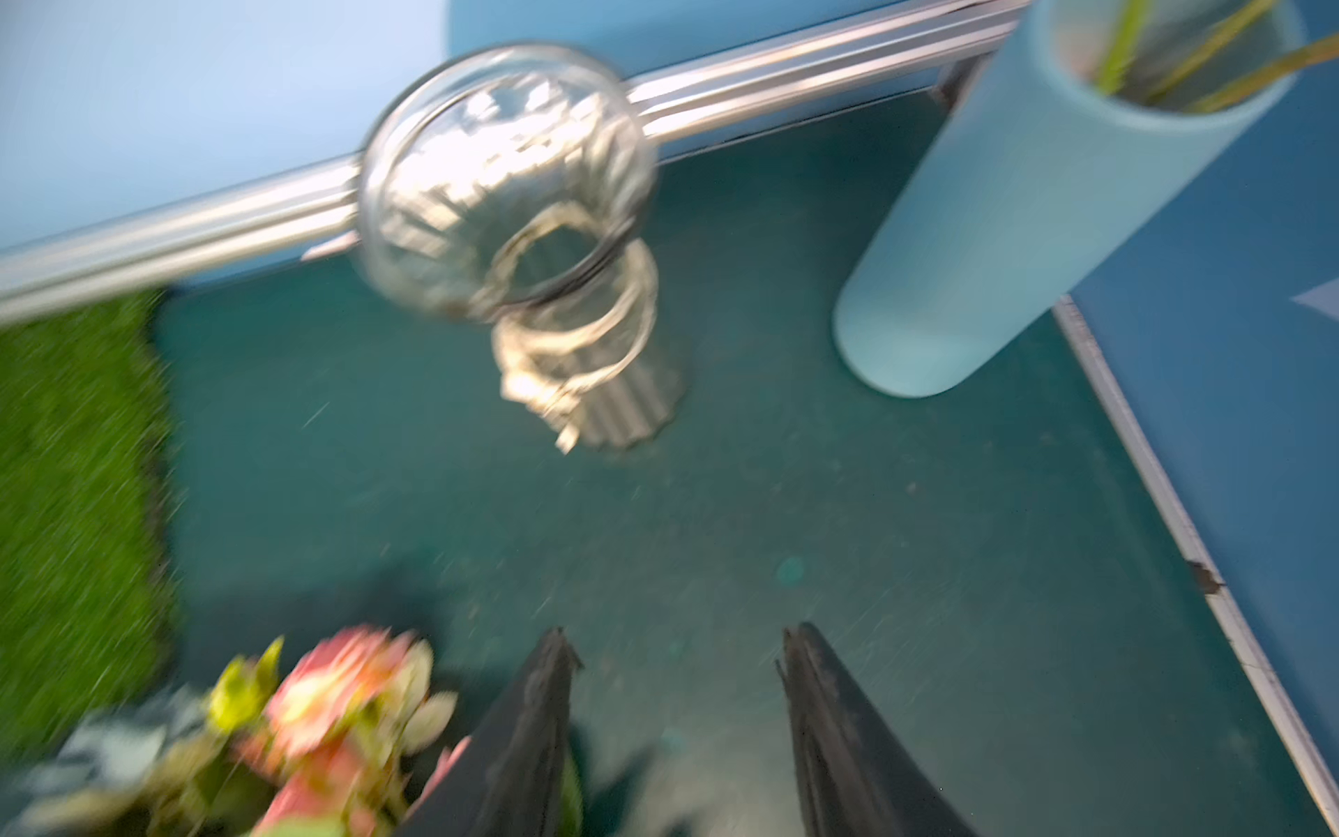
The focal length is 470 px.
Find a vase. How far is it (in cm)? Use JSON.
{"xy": [1015, 217], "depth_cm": 17.4}
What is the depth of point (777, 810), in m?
0.272
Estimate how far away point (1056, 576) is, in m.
0.295
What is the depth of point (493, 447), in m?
0.350
